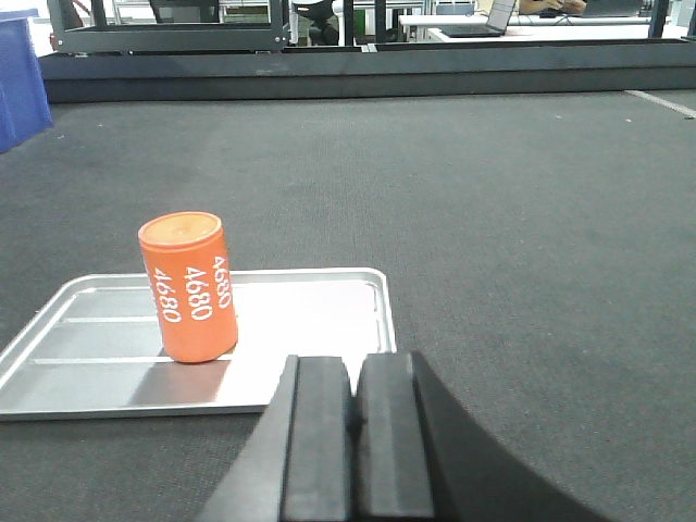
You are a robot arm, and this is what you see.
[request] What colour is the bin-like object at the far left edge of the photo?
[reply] Blue
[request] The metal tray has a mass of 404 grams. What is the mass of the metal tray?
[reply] The metal tray has a mass of 404 grams.
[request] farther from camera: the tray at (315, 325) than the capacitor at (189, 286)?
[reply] Yes
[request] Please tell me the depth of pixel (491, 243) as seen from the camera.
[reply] 0.465 meters
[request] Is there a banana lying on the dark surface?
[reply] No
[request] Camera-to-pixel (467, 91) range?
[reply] 0.969 meters
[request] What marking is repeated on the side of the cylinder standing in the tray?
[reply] The number 4680
